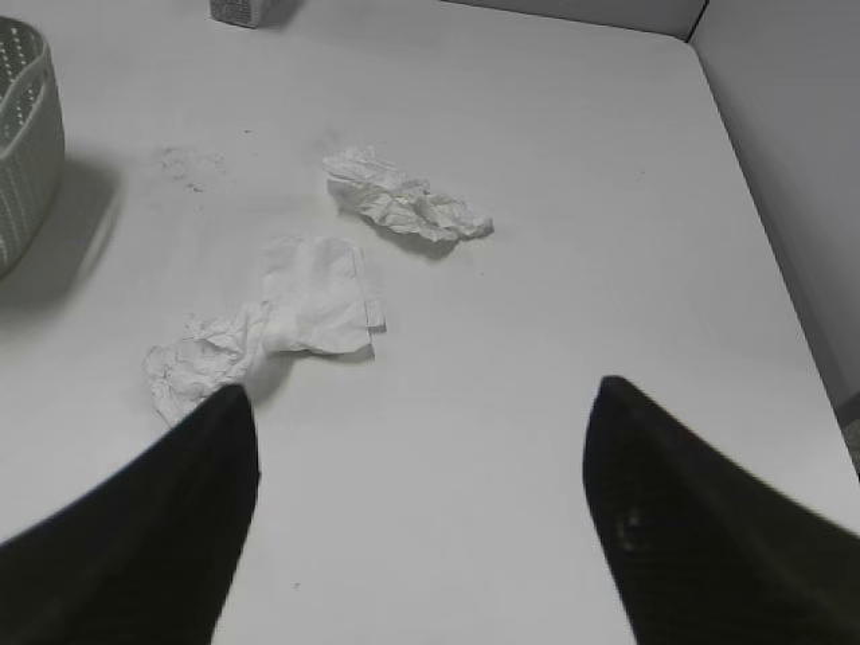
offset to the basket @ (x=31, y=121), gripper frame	8.1 inches left, 0.5 inches up, 10.5 inches forward
